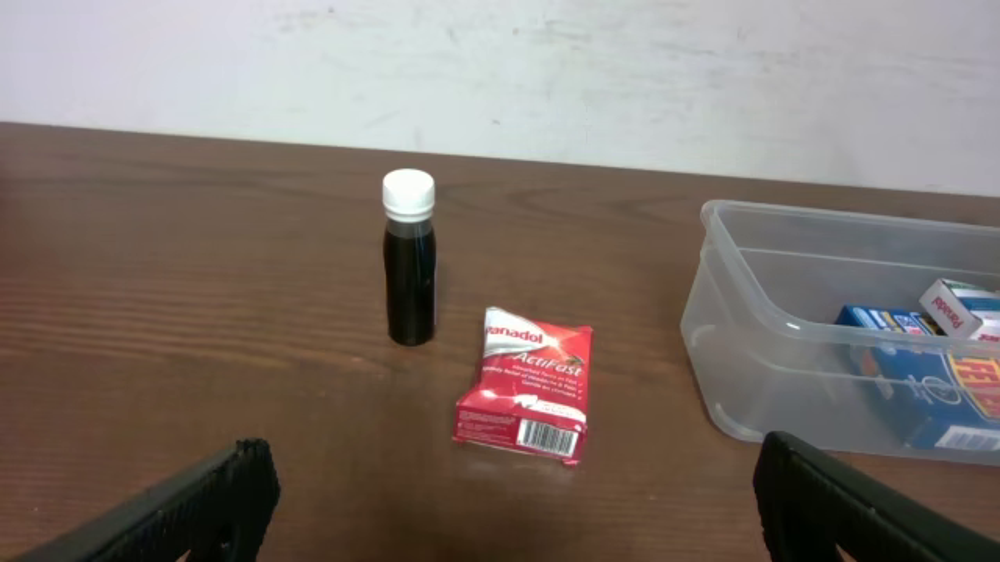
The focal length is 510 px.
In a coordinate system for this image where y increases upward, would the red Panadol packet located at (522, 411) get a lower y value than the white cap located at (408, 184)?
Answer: yes
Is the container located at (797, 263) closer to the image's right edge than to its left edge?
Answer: yes
